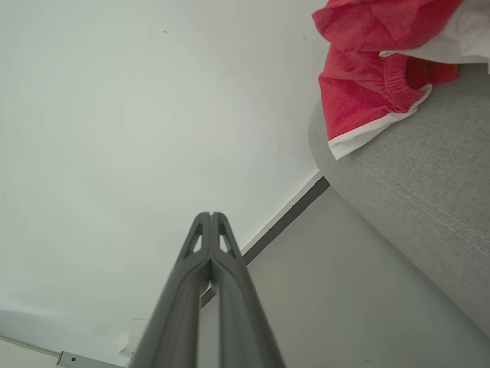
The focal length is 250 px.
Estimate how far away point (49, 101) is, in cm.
57.2
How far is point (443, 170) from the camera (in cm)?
18.7
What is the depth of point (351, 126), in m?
0.259
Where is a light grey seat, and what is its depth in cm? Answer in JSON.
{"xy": [440, 182], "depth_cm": 18.8}
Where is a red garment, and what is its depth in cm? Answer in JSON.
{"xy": [376, 87], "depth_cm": 21.5}
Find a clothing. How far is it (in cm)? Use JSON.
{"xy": [476, 28], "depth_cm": 15.2}
